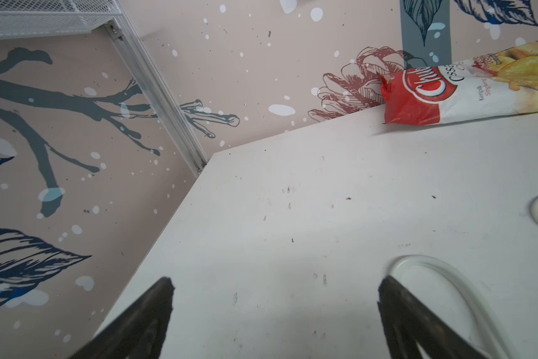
Is the chip bag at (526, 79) still farther away than 300 millimetres along the line the tool tip is pointing?
(A) No
(B) Yes
A
Say whether the arm needs to shift left or right to align with the chip bag.
(A) left
(B) right
B
